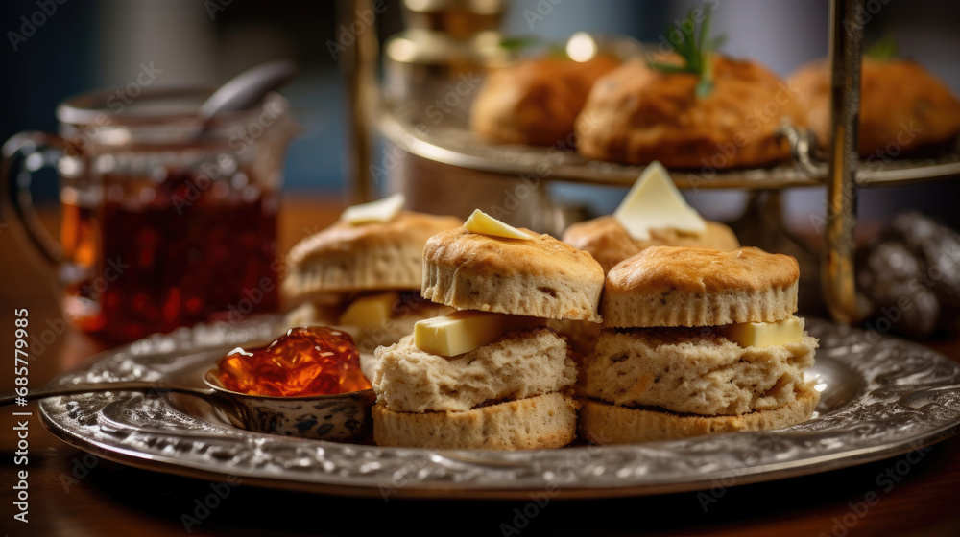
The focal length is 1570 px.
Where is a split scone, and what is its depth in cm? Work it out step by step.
Pixel: (697, 346)
Edges: (582, 386), (801, 319)
Size in the image = √((801 - 582)² + (386 - 319)²) = 229 px
Real size ≈ 6.1 cm
Distance from the camera = focal length · real size / size in the image = 1570 · 6.1 / 229 = 41.8 cm
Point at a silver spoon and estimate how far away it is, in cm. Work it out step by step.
Pixel: (245, 90)
Edges: (199, 117), (293, 63)
Size in the image = √((293 - 199)² + (117 - 63)²) = 108 px
Real size ≈ 4.3 cm
Distance from the camera = focal length · real size / size in the image = 1570 · 4.3 / 108 = 62.5 cm
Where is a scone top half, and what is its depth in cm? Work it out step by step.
Pixel: (700, 289)
Edges: (604, 292), (796, 283)
Size in the image = √((796 - 604)² + (292 - 283)²) = 192 px
Real size ≈ 5.1 cm
Distance from the camera = focal length · real size / size in the image = 1570 · 5.1 / 192 = 41.7 cm
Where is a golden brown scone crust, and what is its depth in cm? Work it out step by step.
Pixel: (683, 424)
Edges: (577, 428), (811, 412)
Size in the image = √((811 - 577)² + (428 - 412)²) = 235 px
Real size ≈ 6.3 cm
Distance from the camera = focal length · real size / size in the image = 1570 · 6.3 / 235 = 42.1 cm
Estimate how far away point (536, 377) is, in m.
0.425
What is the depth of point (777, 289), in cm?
42.1
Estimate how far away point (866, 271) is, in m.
0.580
